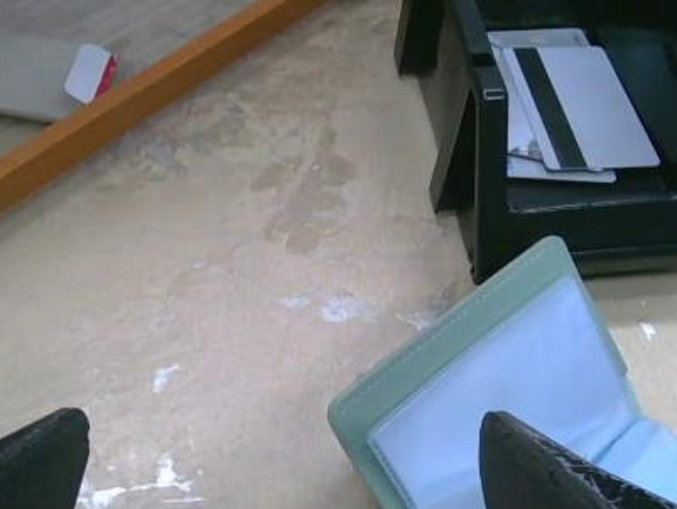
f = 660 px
How far do the fingertips need to slide left or right to match up with the silvery cards? No need to be exact. Use a full sentence. To line the gripper up with the silvery cards, it needs to move 13 centimeters right.
In which direction and by how much should the end effector translate sideways to align with the small grey carton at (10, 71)? No need to be exact. Use a full sentence. With respect to the gripper tips, the lateral displacement of the small grey carton is 14 centimeters left.
How far should the end effector advance along its axis to be level with the silvery cards? No need to be exact. Use a full sentence. The approach-axis offset between the TCP and the silvery cards is 21 centimeters.
